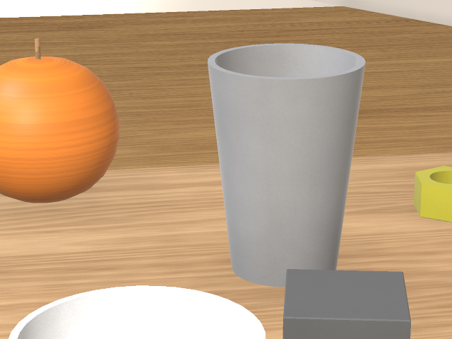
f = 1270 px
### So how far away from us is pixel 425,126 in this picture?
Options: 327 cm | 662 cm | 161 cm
327 cm

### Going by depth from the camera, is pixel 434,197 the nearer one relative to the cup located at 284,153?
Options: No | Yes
No

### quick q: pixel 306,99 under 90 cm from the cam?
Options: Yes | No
Yes

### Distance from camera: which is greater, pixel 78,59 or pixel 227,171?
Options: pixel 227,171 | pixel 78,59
pixel 78,59

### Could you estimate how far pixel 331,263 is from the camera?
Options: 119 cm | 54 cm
54 cm

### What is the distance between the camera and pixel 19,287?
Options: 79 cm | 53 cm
53 cm

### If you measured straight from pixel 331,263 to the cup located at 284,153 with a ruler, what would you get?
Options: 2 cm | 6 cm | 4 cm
6 cm

